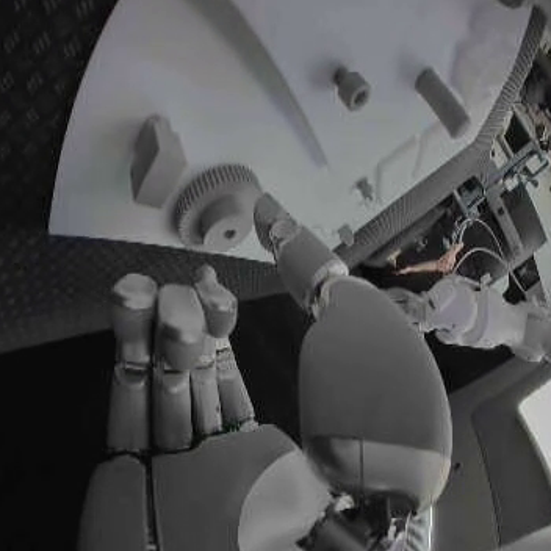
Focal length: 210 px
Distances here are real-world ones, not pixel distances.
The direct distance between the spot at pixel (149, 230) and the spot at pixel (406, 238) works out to 63.5 inches.
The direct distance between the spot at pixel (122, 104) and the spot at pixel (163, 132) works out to 0.8 inches.
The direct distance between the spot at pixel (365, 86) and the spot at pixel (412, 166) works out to 8.6 inches.
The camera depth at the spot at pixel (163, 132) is 2.6 inches.
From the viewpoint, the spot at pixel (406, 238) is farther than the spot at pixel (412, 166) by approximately 44.3 inches.
